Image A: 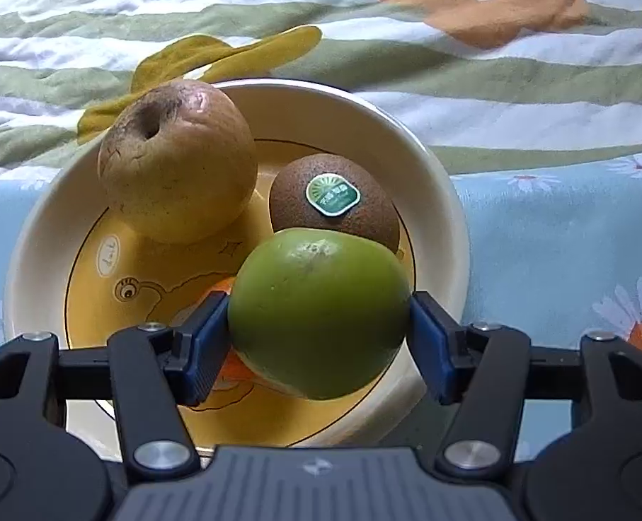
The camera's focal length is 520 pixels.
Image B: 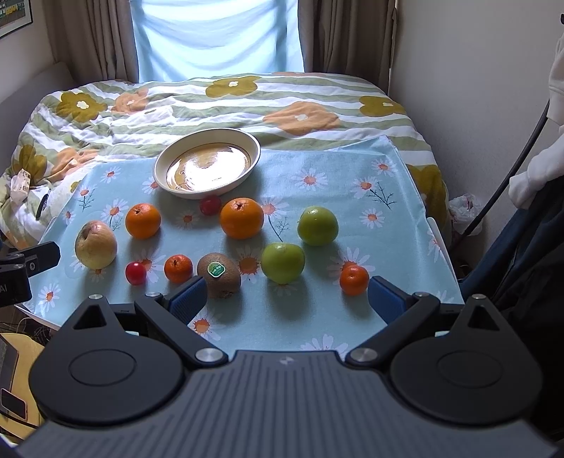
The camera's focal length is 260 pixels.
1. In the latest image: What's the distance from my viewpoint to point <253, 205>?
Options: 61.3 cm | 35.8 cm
35.8 cm
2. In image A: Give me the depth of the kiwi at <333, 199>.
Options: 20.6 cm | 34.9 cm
20.6 cm
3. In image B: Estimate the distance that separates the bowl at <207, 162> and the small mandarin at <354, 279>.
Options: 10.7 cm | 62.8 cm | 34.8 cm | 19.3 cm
34.8 cm
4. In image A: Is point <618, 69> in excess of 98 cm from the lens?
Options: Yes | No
No
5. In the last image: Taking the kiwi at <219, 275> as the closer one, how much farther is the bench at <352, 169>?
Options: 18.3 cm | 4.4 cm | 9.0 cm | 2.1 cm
18.3 cm
